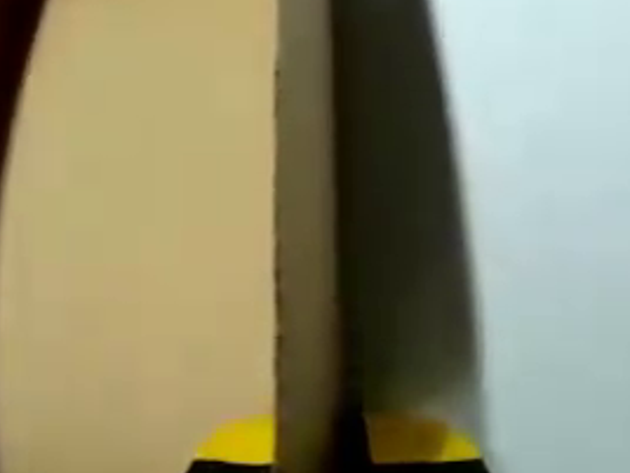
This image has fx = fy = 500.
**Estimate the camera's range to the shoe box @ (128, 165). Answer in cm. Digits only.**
16.3

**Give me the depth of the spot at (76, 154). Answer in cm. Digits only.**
16.8

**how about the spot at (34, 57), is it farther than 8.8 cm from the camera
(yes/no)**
yes

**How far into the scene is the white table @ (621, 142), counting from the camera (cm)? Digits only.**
13.2

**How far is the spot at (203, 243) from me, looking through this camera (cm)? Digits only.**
15.1

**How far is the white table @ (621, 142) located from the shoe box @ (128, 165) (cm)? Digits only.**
16.4

